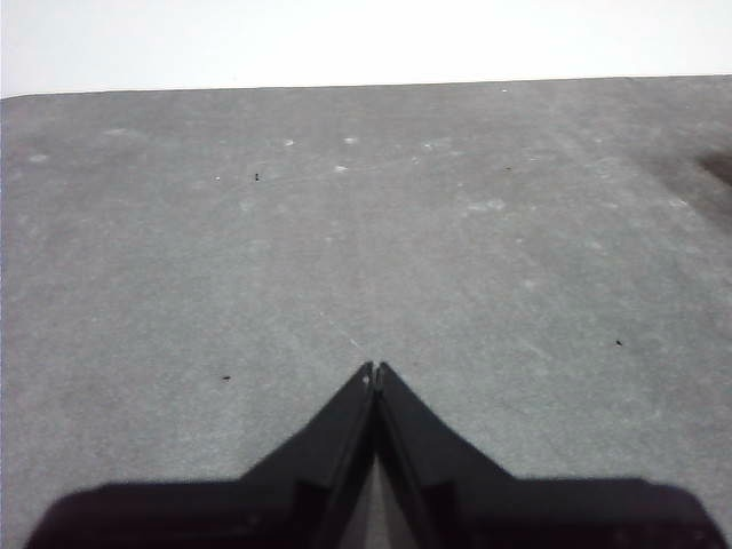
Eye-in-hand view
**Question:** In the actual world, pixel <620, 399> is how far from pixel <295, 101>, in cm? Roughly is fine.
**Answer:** About 52cm.

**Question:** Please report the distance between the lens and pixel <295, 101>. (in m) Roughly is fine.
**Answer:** The depth is 0.64m.

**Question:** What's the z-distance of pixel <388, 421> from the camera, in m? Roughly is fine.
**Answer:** It's about 0.10m away.

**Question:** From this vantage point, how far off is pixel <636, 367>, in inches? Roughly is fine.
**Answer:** Roughly 11in from the viewpoint.

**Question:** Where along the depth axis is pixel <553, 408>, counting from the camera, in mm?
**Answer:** Around 257mm.

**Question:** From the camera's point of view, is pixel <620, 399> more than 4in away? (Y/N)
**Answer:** Y

